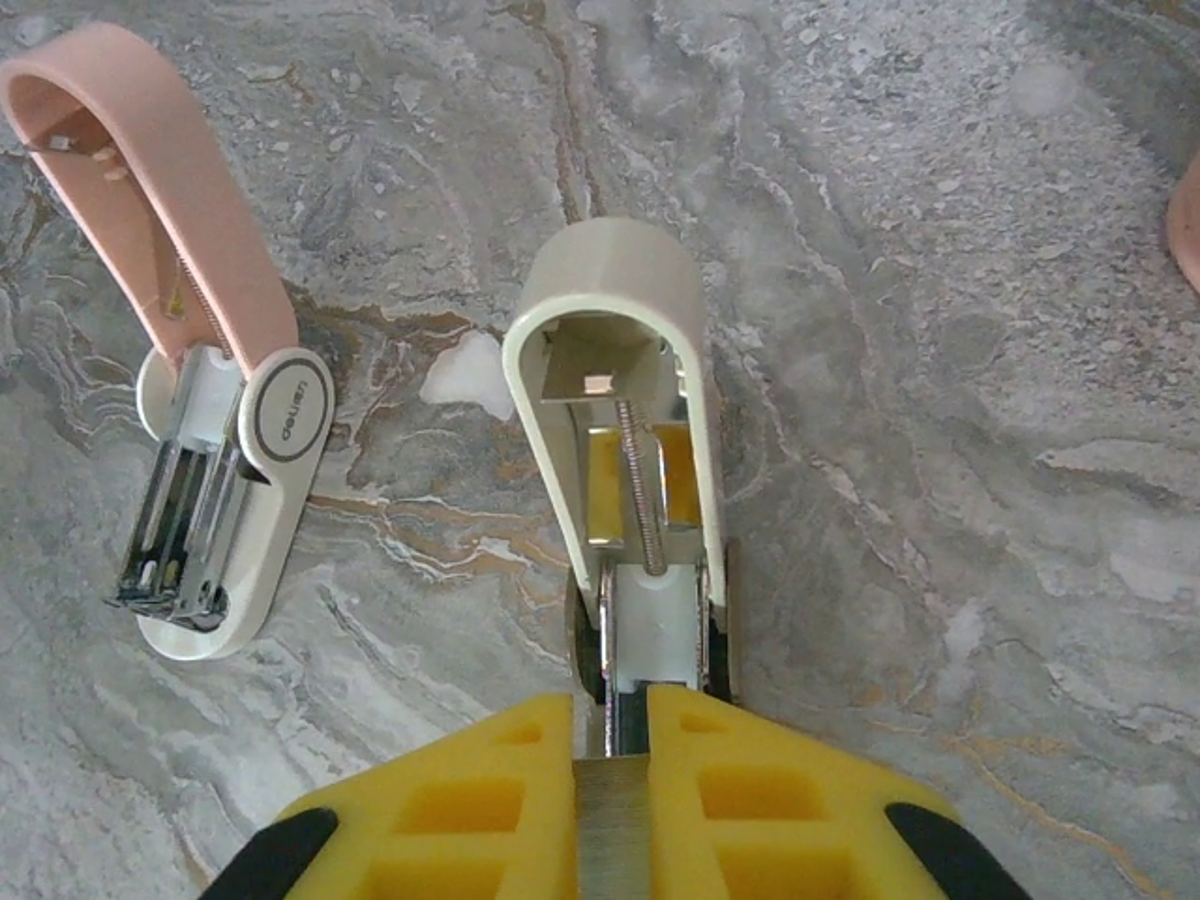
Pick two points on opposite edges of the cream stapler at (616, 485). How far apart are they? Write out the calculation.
Physical size ~ 2.2 cm
Opposite edges: (550, 494), (717, 473)
Apparent size = sqrt((717 - 550)**2 + (494 - 473)**2) = 168 px
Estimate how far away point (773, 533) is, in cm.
13.4
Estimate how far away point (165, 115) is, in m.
0.107
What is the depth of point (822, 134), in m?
0.150
